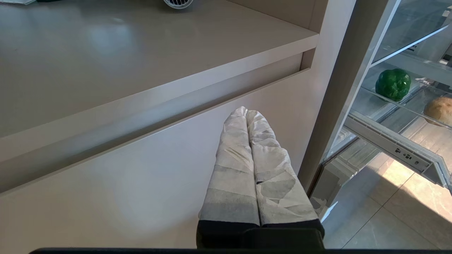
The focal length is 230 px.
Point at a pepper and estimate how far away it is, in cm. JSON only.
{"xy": [393, 83], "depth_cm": 58.7}
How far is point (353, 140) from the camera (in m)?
0.594
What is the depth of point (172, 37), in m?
0.275
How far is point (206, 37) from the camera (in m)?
0.273
